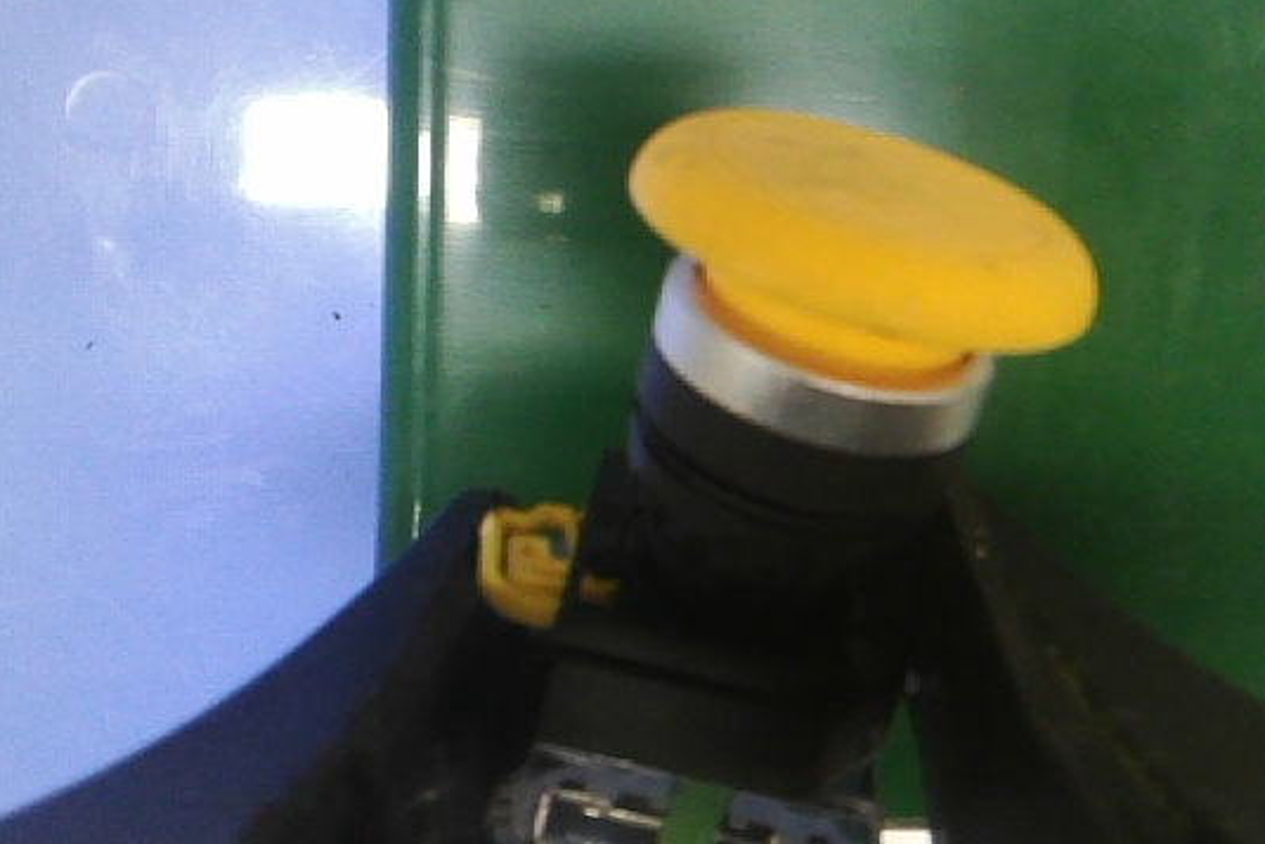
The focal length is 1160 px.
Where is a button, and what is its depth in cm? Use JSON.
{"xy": [871, 247], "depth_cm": 10.3}
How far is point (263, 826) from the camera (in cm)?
6.5
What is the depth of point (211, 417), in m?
0.24
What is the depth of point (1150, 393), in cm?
18.3
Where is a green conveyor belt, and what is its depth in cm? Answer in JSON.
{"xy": [1237, 258], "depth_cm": 18.1}
